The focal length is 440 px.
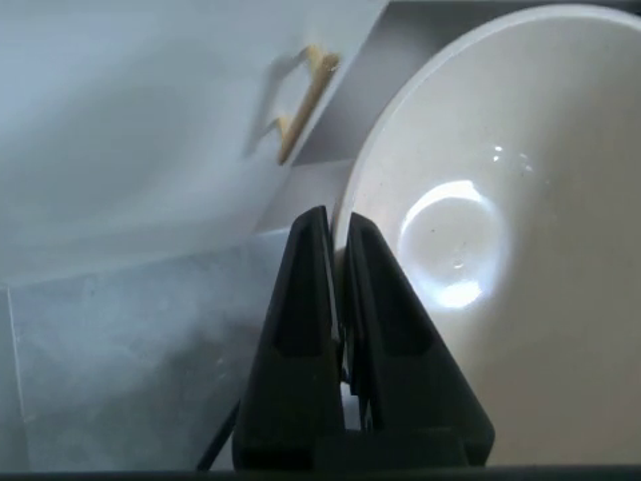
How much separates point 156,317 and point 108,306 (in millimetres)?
89

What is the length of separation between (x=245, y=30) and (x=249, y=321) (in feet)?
2.309

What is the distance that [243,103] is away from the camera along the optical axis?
33.1 centimetres

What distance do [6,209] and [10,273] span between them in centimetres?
29.5

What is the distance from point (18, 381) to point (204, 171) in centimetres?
57.1

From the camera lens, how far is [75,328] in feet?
2.513

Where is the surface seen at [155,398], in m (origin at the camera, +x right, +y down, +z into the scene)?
(-0.308, 0.295, 0.793)

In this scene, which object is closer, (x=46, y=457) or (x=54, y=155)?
(x=54, y=155)

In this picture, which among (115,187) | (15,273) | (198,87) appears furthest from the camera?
(15,273)

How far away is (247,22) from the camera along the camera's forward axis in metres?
0.243

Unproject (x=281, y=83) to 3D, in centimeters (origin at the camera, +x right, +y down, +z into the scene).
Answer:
(-2.9, -11.4, 31.8)

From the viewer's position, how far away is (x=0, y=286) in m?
0.691

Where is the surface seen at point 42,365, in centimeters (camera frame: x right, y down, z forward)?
(-48.8, 21.9, 73.5)

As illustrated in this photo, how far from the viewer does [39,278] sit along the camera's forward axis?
72.6cm

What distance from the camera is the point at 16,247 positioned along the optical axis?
1.737 ft

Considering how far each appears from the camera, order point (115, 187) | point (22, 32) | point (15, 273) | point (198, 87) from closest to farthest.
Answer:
1. point (22, 32)
2. point (198, 87)
3. point (115, 187)
4. point (15, 273)

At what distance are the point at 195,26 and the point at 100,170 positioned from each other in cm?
19.6

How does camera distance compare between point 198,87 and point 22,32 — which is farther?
point 198,87

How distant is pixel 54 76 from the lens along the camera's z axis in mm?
244

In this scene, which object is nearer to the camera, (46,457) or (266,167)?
(266,167)

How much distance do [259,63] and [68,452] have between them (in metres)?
0.770

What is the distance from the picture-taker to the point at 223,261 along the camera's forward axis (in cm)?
89.6

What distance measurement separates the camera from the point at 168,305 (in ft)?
2.743
